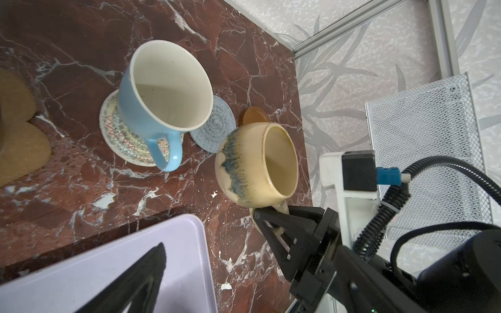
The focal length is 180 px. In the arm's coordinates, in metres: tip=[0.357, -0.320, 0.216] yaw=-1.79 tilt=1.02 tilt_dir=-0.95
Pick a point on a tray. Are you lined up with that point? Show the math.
Tray: at (54, 277)
Where the gripper would land if lowered vertically: (132, 223)
Offset right in the image ~ -0.062 m
Offset up in the image ~ -0.042 m
Image right, in the arm's axes = (cos(yaw), sin(yaw)) = (cos(-1.79), sin(-1.79)) = (-0.217, -0.976)
Image up, in the arm's axes = (-sin(yaw), cos(yaw)) = (0.976, -0.217)
Move = offset right * image right + offset up * image up = -0.062 * (-0.217, -0.976) + (-0.042) * (0.976, -0.217) = (-0.028, 0.070) m
New position = tip + move = (0.357, -0.320) + (-0.028, 0.070) = (0.329, -0.250) m
Length of the move = sqrt((-0.028)**2 + 0.070**2) = 0.075 m
Lined up (within 0.02 m)? 0.075 >= 0.02, so no
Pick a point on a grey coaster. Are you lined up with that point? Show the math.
Grey coaster: at (214, 129)
Where the gripper would land if lowered vertically: (132, 223)
Offset right in the image ~ 0.112 m
Offset up in the image ~ 0.147 m
Image right, in the arm's axes = (cos(yaw), sin(yaw)) = (cos(-1.79), sin(-1.79)) = (-0.217, -0.976)
Image up, in the arm's axes = (-sin(yaw), cos(yaw)) = (0.976, -0.217)
Move = offset right * image right + offset up * image up = 0.112 * (-0.217, -0.976) + 0.147 * (0.976, -0.217) = (0.119, -0.141) m
New position = tip + move = (0.357, -0.320) + (0.119, -0.141) = (0.476, -0.461) m
Length of the move = sqrt(0.119**2 + (-0.141)**2) = 0.185 m
Lined up (within 0.02 m)? 0.185 >= 0.02, so no
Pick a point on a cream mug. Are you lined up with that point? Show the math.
Cream mug: at (255, 162)
Where the gripper would land if lowered vertically: (132, 223)
Offset right in the image ~ 0.058 m
Offset up in the image ~ 0.062 m
Image right, in the arm's axes = (cos(yaw), sin(yaw)) = (cos(-1.79), sin(-1.79)) = (-0.217, -0.976)
Image up, in the arm's axes = (-sin(yaw), cos(yaw)) = (0.976, -0.217)
Move = offset right * image right + offset up * image up = 0.058 * (-0.217, -0.976) + 0.062 * (0.976, -0.217) = (0.048, -0.070) m
New position = tip + move = (0.357, -0.320) + (0.048, -0.070) = (0.405, -0.390) m
Length of the move = sqrt(0.048**2 + (-0.070)**2) = 0.085 m
Lined up (within 0.02 m)? 0.085 >= 0.02, so no
